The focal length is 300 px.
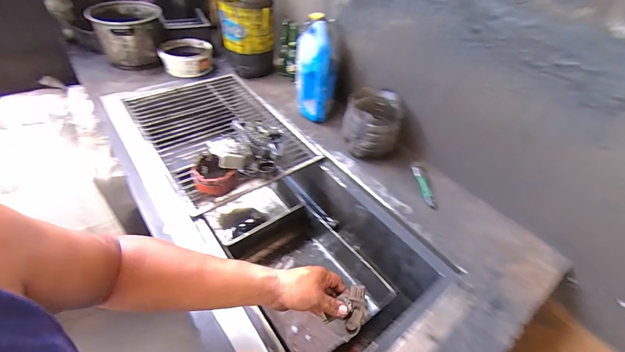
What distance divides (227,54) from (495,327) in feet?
4.227

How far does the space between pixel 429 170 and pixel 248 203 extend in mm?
597

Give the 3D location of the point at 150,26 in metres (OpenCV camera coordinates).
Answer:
(-0.600, -0.554, 1.103)

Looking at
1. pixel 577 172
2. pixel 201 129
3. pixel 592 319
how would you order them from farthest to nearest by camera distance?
pixel 201 129 > pixel 592 319 > pixel 577 172

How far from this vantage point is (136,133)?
929 millimetres

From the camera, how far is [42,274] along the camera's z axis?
0.246 m

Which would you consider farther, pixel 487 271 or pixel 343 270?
pixel 343 270

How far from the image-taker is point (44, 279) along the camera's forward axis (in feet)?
0.820

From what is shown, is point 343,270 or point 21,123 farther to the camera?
point 21,123

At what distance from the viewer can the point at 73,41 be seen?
1264 mm

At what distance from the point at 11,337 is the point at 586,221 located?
2.969ft

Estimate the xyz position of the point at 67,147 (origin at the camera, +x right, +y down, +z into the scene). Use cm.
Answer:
(-92.6, -10.9, 112.2)

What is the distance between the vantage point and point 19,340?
0.201m

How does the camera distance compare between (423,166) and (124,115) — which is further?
(124,115)

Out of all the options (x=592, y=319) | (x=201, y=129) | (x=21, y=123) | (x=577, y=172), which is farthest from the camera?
(x=21, y=123)

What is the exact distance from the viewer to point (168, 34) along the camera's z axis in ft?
3.883

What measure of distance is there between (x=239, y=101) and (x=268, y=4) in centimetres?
35.0

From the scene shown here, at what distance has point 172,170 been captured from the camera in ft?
2.718

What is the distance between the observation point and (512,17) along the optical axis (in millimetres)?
605

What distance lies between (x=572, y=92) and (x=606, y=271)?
0.405m

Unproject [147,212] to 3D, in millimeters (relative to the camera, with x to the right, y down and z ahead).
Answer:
(-394, 87, 709)

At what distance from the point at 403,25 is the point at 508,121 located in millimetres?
369

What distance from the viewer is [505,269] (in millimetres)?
678
